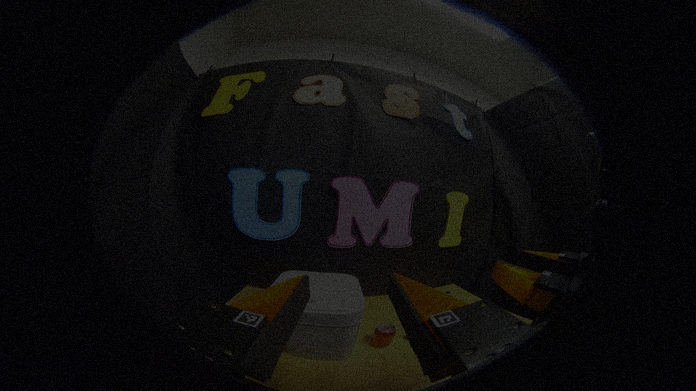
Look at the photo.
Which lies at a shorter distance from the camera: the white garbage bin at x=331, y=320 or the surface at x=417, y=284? the surface at x=417, y=284
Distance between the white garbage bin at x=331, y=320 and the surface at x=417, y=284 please 22.9 cm
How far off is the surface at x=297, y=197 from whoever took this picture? 63.7 cm
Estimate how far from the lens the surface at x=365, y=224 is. 66.8 cm
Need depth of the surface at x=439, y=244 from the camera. 70.9 cm
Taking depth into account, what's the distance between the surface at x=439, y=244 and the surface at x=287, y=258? 67.4 cm
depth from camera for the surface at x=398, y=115 68.8 cm
